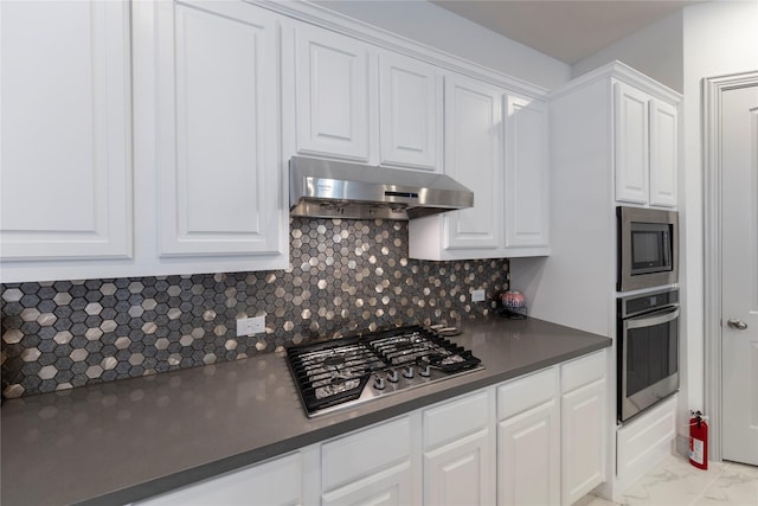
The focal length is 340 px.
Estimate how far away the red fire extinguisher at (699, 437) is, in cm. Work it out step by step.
Edges: (698, 411), (698, 468)
Actual size ≈ 35.5 cm
Apparent size = 468 - 411 = 57 px
Depth = focal length × actual size / apparent size = 340 × 35.5 / 57 = 211.8 cm
